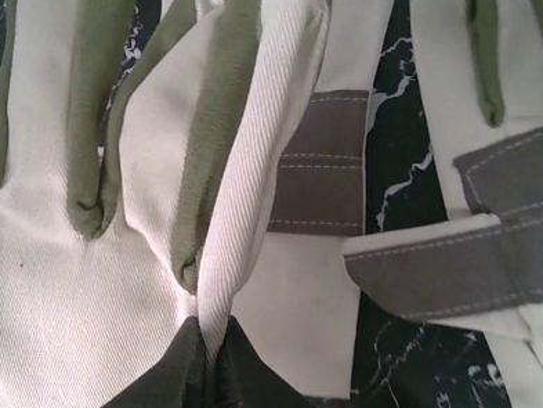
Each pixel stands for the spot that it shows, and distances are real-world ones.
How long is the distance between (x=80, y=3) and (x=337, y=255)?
18.8 cm

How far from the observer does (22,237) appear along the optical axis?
15.0cm

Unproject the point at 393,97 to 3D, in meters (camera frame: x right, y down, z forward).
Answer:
(0.062, -0.054, 0.294)

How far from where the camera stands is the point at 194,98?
139mm

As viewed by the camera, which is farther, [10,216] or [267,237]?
[267,237]

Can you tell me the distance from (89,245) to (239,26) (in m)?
0.07

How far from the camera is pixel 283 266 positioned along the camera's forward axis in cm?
29.9

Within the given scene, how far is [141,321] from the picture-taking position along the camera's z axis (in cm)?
14.9

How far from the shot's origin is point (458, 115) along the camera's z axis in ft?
0.90

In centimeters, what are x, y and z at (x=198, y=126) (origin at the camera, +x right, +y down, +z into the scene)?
(-1.9, -1.9, 13.8)

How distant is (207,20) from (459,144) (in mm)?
171

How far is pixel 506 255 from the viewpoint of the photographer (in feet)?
0.82

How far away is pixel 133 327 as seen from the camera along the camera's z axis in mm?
149

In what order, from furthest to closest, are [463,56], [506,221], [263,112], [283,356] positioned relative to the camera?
[283,356], [463,56], [506,221], [263,112]

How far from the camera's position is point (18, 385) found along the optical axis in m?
0.15

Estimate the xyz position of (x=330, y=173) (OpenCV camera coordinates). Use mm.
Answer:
(30, -15, 289)

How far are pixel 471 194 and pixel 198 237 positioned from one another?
17.0 cm

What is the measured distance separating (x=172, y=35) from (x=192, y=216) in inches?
1.97

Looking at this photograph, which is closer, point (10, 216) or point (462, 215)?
point (10, 216)

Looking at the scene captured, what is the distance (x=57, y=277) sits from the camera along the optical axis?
0.15 m

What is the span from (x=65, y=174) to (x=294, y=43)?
72 mm

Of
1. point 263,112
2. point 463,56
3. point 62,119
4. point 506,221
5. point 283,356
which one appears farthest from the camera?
point 283,356

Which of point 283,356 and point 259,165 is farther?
point 283,356
